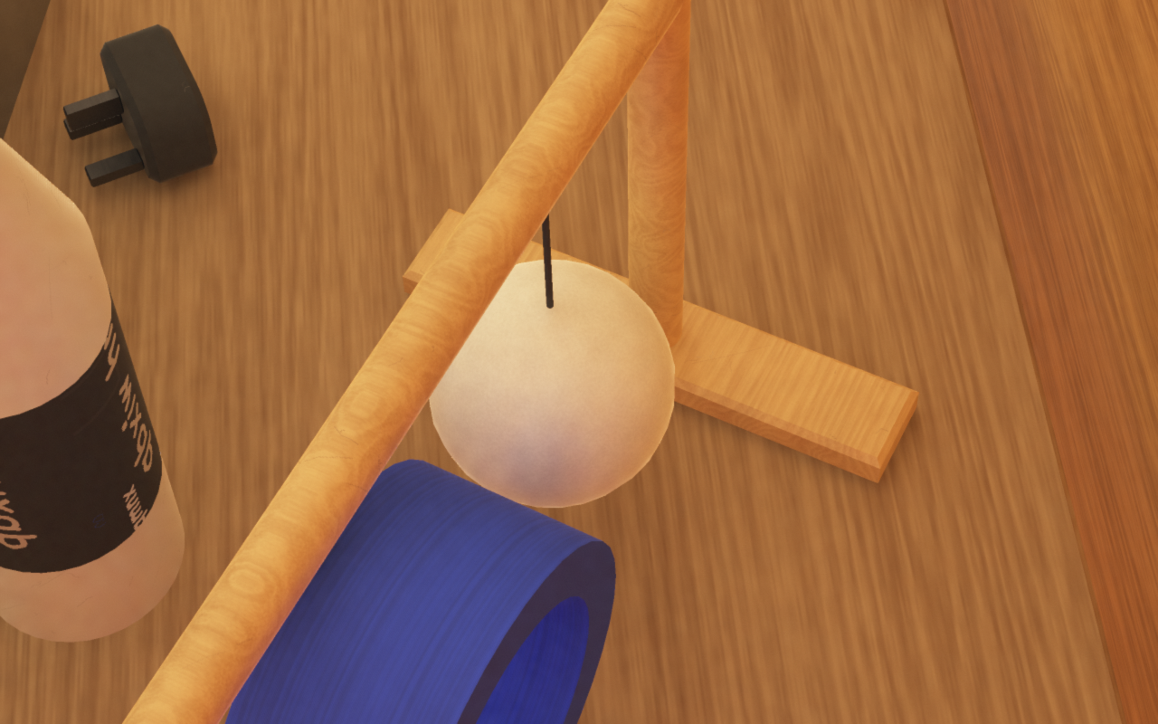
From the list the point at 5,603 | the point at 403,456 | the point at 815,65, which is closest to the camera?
the point at 5,603

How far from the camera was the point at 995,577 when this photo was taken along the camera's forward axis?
2.196 feet

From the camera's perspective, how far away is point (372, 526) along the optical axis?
511mm

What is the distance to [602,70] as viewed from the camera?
1.832 ft

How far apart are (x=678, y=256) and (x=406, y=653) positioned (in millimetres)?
209

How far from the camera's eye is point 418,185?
756 mm

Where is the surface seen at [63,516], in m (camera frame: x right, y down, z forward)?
(-0.135, 0.040, 0.611)

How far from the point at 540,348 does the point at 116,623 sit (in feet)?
0.523

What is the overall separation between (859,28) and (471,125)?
0.449 feet

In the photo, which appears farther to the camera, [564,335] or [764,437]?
[764,437]

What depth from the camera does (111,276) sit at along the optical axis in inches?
29.05

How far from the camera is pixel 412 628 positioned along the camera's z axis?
0.495 m

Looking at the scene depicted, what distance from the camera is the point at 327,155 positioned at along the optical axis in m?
0.764

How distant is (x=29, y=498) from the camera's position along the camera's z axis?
1.968ft

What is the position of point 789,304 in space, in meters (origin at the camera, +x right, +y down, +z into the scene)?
(0.066, -0.018, 0.726)

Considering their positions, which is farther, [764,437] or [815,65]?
[815,65]

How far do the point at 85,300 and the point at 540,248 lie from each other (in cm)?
19.5
